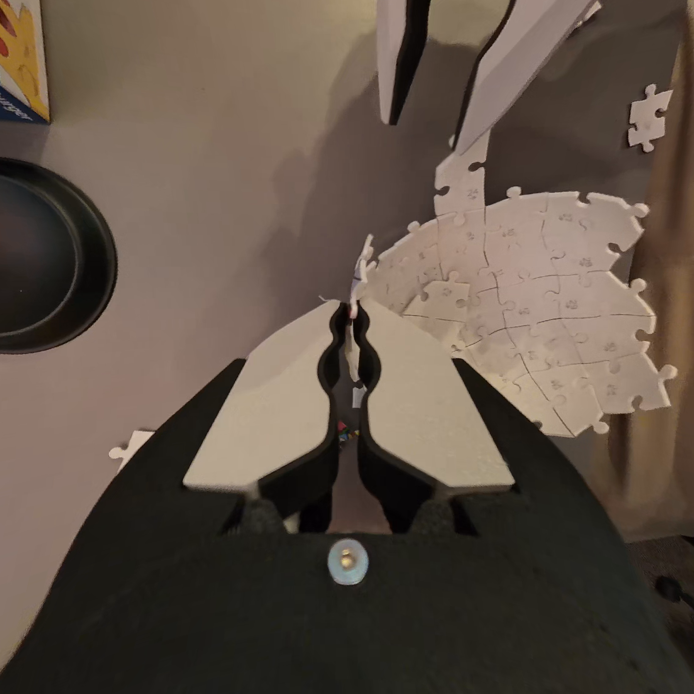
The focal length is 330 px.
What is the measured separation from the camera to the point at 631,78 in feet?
0.655

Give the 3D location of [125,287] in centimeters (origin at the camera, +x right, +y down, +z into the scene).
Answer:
(-11.3, -3.1, 17.0)

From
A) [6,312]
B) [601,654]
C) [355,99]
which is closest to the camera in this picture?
[601,654]

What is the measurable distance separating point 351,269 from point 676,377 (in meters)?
0.257

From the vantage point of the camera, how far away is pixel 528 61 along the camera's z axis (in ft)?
0.295

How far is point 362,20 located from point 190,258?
0.517 feet

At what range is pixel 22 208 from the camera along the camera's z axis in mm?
147

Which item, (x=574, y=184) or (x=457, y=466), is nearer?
(x=457, y=466)

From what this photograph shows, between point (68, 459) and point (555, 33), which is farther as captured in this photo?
point (68, 459)

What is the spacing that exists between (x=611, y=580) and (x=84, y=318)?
0.687 ft

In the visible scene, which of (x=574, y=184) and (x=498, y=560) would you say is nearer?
(x=498, y=560)

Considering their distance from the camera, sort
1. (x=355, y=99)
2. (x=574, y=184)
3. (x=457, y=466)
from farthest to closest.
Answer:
(x=574, y=184) → (x=355, y=99) → (x=457, y=466)

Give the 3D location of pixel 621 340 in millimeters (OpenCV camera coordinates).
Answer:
(121, -4, 147)

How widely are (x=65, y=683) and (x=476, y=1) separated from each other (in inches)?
11.50

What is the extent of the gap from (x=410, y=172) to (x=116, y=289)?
0.170 m

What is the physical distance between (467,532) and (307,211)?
6.54 inches

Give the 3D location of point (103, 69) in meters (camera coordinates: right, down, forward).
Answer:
(-0.117, -0.134, 0.154)

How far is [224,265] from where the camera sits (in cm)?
17.6

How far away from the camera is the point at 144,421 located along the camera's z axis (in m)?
0.181

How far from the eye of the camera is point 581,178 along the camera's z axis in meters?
0.203

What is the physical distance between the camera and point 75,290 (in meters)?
0.156

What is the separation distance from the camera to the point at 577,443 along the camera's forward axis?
22.8 cm

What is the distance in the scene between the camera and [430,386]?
0.085 metres
